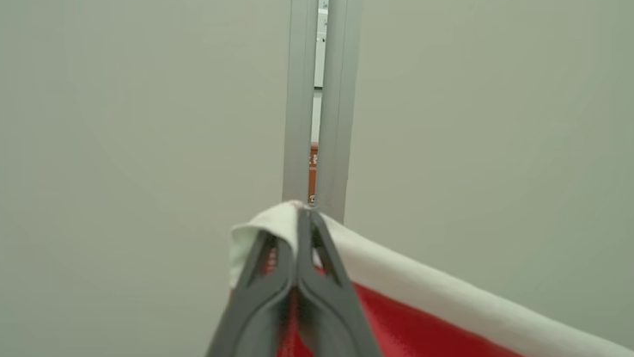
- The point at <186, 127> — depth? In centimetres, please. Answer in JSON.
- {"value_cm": 44.7}
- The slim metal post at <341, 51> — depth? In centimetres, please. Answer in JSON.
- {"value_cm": 48.3}
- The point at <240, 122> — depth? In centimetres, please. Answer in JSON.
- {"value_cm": 46.3}
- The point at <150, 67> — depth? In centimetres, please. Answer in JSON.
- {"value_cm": 43.0}
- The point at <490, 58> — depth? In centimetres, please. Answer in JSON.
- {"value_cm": 53.6}
